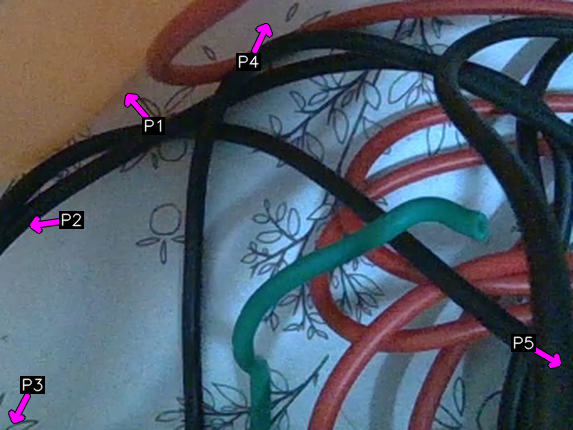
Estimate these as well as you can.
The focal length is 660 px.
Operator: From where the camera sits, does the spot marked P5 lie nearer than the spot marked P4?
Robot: yes
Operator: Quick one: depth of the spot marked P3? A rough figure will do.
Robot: 11 centimeters
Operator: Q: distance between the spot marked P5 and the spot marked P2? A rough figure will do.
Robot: 9 centimeters
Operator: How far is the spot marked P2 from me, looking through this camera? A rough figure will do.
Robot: 12 centimeters
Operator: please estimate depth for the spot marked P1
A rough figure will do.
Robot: 12 centimeters
